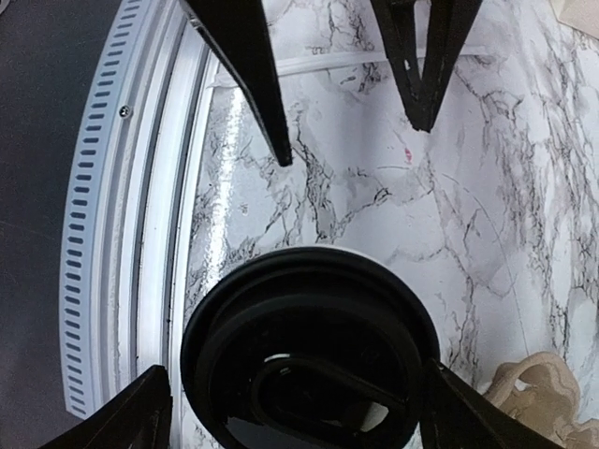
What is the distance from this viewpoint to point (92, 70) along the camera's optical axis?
0.239 m

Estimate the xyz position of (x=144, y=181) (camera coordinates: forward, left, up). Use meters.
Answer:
(0.227, 0.112, 0.032)

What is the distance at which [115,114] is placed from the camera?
0.233 meters

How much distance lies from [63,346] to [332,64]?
0.330 meters

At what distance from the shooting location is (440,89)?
0.111 m

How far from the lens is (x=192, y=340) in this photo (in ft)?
0.319

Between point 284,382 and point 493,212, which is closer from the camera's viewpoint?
point 284,382

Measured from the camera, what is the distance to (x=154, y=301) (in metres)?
0.221

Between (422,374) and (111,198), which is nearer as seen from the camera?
(422,374)

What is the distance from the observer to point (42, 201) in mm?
234

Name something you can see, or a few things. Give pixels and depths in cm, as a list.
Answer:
- lid [309,355]: 8.7 cm

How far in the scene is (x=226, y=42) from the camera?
7.7 cm

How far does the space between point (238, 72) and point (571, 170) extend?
28.3cm

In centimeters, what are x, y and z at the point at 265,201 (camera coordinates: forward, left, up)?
(21.8, 1.8, 1.4)

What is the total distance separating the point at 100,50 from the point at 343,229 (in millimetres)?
275

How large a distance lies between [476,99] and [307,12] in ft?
0.502

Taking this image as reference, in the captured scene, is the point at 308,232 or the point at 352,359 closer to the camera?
the point at 352,359

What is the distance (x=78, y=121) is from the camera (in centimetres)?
23.6
